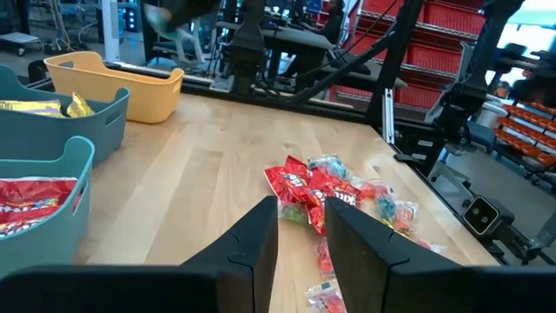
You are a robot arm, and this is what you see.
The distance separating the yellow packet at (x=80, y=109) from the fingertips is 15.7 inches.
The gripper is lined up with the teal bin at (x=43, y=244) once it moves 6.6 inches to the left and 2.4 inches down.
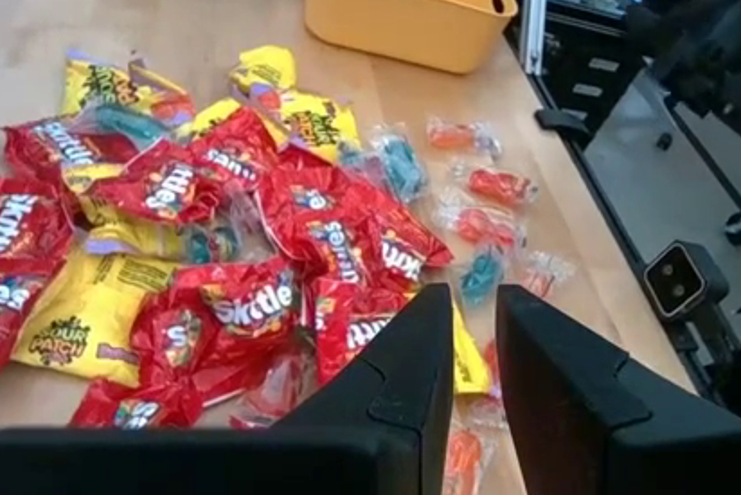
The distance separating the red candy packet at (x=13, y=225) from the fingertips is 11.5 inches.
The gripper is lined up with the yellow packet at (x=76, y=328) once it moves 7.1 inches to the left and 3.7 inches down.
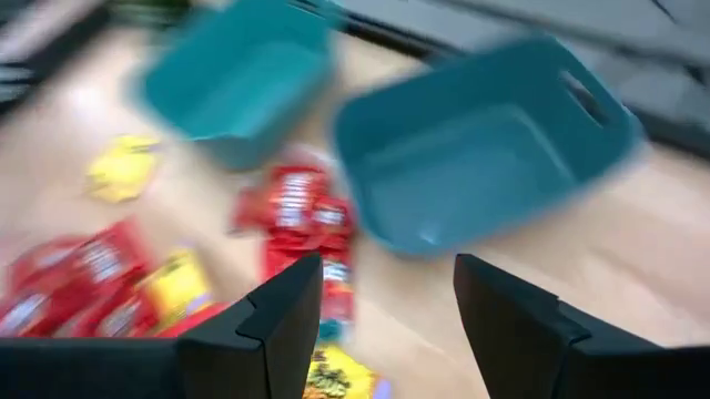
The distance separating the yellow packet at (x=179, y=289) from the fingertips is 10.9 inches.
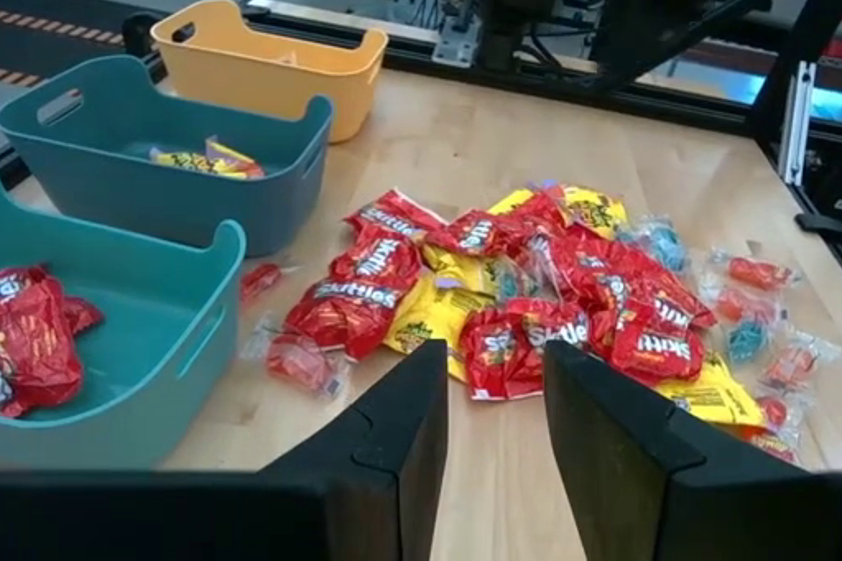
The distance separating the yellow packet at (x=712, y=397) from the fingertips is 11.0 inches.
